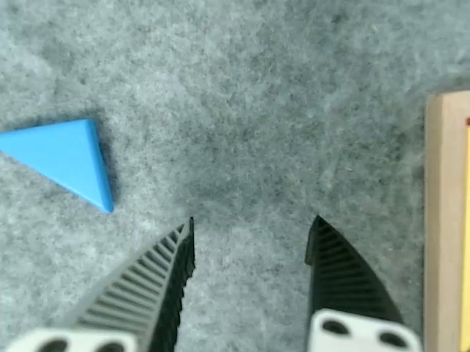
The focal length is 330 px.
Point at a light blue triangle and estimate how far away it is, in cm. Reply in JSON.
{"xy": [67, 158], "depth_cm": 11.2}
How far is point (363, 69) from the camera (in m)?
0.113
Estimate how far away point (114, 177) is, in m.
0.119
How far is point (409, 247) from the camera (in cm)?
12.8
